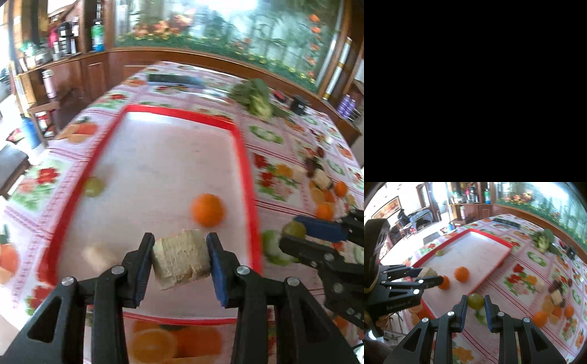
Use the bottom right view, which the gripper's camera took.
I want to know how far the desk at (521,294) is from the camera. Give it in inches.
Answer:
7.1 in.
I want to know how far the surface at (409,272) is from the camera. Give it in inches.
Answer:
5.1 in.
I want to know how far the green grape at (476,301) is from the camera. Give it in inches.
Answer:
4.4 in.
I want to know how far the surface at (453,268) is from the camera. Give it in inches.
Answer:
9.3 in.
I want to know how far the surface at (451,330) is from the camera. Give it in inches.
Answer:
2.6 in.
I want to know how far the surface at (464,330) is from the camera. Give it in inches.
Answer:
5.8 in.
